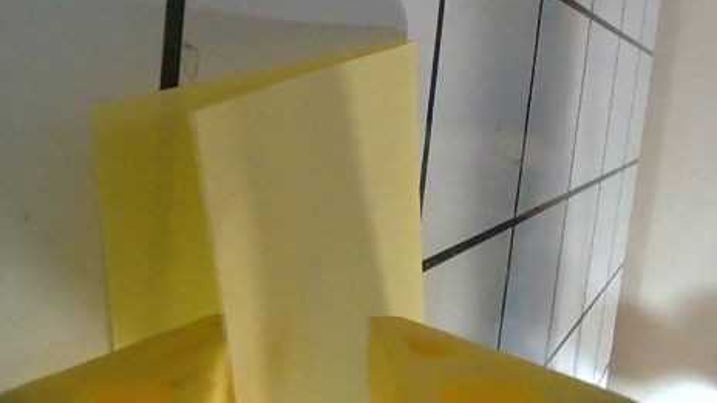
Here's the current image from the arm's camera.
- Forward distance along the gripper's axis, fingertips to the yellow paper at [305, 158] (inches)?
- 0.8 inches or so.
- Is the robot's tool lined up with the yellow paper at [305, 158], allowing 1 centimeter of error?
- no
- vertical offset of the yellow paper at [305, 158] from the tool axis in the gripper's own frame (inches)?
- It's 0.8 inches up in the gripper's frame.
